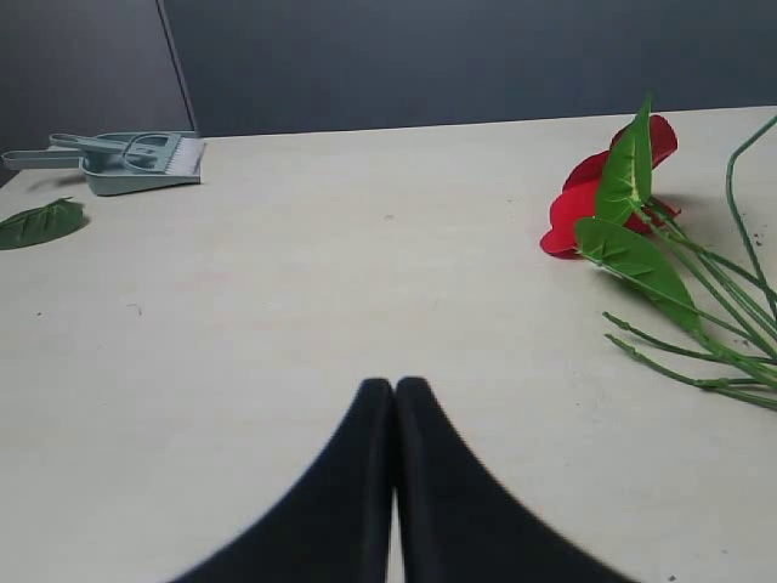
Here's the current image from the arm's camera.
Give the distance from the end effector fingertips to the red flower. Give it in meters.
0.356 meters
